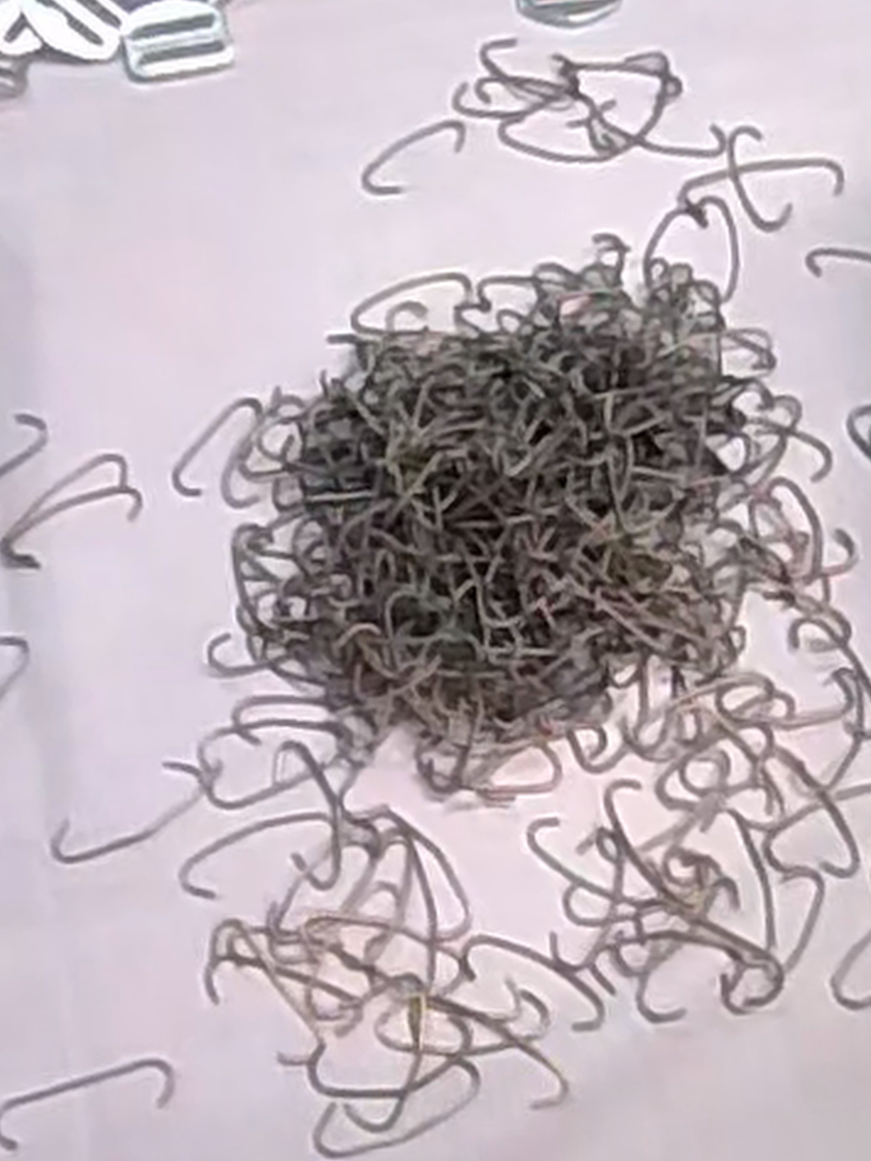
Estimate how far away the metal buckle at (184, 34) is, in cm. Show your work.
Edges: (121, 42), (232, 42)
Real size ≈ 3.4 cm
Apparent size = 232 - 121 = 111 px
Focal length ≈ 1490 px
Depth = focal length * real size / apparent size = 1490 * 3.4 / 111 = 45.6 cm
